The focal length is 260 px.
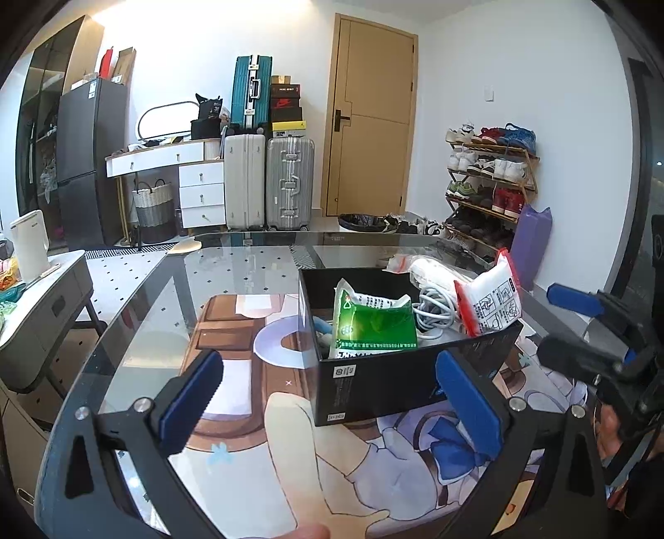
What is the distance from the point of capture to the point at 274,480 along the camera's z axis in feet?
0.400

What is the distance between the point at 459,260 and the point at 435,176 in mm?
1937

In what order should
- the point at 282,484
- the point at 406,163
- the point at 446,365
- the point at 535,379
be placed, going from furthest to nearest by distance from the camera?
the point at 406,163 > the point at 535,379 > the point at 282,484 > the point at 446,365

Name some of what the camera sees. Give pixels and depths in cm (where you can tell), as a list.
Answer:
- coiled white cable (434,309)
- black box (374,386): 15.2 cm
- anime-print mat (266,419): 16.7 cm
- glass table (233,265)
- shoe rack (490,183): 137.1 cm
- white kettle (29,245)

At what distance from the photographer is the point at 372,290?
0.253 m

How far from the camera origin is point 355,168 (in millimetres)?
2304

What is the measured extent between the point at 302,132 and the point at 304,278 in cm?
183.1

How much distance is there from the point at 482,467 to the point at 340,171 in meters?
2.434

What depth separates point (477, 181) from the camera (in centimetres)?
154.6

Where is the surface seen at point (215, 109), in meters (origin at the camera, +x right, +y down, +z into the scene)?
(-0.814, -1.178, 1.391)

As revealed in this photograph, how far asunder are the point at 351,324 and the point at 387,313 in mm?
28

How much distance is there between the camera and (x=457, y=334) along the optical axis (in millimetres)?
192

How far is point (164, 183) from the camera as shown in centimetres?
174.7

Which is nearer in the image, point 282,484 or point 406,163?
point 282,484

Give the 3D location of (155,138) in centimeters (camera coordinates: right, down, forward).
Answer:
(-147.0, -115.3, 153.4)

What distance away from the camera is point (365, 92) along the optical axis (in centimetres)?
193.8

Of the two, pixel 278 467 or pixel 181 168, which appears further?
pixel 181 168

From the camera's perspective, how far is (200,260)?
1.398ft
